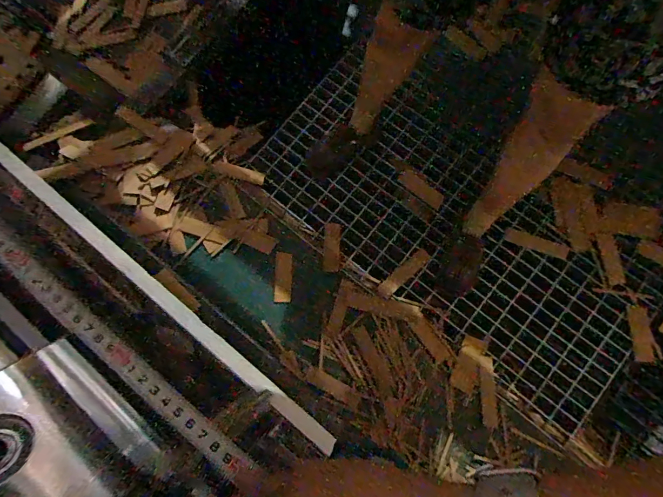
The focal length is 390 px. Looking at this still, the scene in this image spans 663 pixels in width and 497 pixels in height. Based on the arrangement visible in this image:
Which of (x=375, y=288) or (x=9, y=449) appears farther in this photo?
(x=375, y=288)

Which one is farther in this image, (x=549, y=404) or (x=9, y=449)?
(x=549, y=404)

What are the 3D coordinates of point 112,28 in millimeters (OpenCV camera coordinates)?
(-653, -655, 1169)

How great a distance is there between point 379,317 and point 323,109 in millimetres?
597

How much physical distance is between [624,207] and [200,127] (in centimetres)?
111.9

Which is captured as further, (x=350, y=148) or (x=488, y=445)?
(x=350, y=148)

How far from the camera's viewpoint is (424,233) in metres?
1.030

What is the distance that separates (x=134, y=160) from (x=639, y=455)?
1411 mm

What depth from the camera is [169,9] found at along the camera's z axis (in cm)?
122.6

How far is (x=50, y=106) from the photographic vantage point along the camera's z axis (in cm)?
102.7

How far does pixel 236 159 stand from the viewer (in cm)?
112.8

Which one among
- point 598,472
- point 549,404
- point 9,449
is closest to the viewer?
point 9,449

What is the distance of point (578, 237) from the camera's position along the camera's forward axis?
0.969 meters

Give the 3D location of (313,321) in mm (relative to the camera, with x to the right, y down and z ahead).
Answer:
(-47, 188, 1006)

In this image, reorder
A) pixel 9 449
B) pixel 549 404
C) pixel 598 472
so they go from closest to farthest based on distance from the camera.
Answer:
pixel 9 449 → pixel 598 472 → pixel 549 404

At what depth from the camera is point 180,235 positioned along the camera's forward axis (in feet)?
3.518

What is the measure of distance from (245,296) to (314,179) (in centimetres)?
37.2

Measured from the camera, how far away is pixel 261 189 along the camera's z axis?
1093 millimetres

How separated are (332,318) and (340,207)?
29.9 centimetres

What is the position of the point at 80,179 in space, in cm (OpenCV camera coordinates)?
(-63.8, -17.5, 99.8)

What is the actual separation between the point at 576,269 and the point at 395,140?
1.823 feet

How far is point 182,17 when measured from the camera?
1239mm

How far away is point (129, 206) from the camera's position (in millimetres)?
1073
